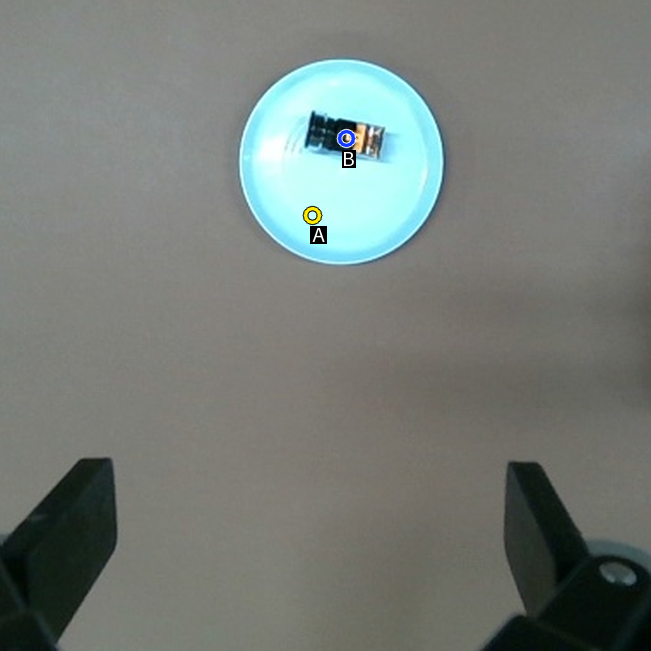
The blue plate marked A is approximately 0.188 m in width.
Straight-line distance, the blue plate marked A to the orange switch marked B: 0.082 m.
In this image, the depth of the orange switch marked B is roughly 0.584 m.
